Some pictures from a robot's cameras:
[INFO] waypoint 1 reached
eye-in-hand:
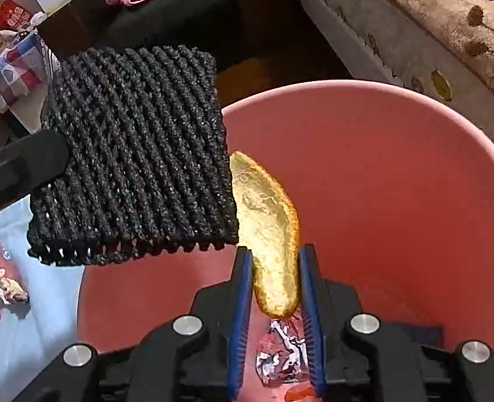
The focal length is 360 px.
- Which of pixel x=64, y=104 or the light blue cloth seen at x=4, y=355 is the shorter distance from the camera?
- Pixel x=64, y=104.
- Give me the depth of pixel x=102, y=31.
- 47.1 in.
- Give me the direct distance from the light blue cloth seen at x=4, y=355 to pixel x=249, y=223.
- 10.4 in.
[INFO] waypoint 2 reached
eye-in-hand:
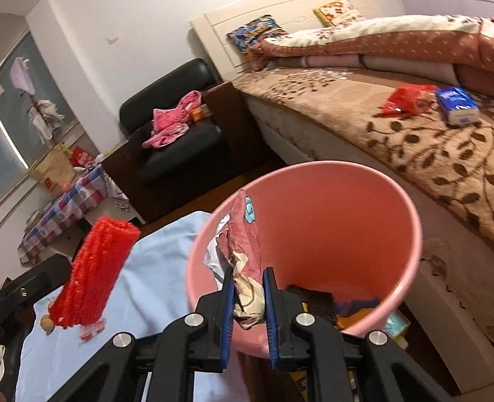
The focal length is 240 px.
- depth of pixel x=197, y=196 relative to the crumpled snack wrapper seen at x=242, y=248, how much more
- 51.6 in.
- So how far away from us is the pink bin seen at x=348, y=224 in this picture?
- 10.6 in.
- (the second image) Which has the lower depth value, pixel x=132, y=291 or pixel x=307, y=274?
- Pixel x=132, y=291.
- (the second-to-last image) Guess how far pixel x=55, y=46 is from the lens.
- 44.7 in.
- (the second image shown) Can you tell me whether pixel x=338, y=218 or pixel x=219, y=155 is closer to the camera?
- Pixel x=338, y=218.
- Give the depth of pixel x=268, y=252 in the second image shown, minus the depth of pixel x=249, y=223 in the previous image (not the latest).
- 7.1 in.
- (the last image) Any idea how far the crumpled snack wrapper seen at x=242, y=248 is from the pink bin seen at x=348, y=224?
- 7.7 in.
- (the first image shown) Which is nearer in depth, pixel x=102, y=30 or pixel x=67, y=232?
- Pixel x=67, y=232.
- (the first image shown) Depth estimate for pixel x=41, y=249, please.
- 4.4 in.
